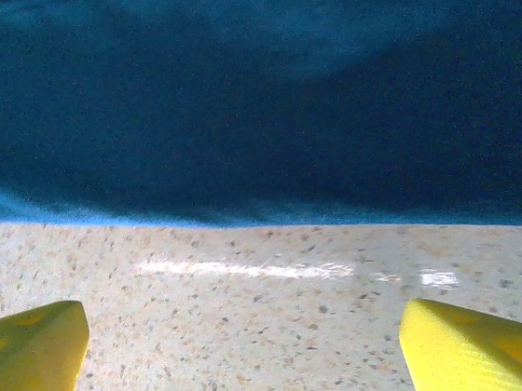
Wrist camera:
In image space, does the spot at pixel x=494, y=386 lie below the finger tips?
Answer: Yes
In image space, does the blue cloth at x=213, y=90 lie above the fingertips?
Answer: Yes
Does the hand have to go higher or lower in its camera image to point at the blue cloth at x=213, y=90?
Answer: Up
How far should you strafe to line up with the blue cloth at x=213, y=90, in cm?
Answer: 1.0 cm to the left
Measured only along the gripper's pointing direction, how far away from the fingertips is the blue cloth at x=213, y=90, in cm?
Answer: 6.9 cm
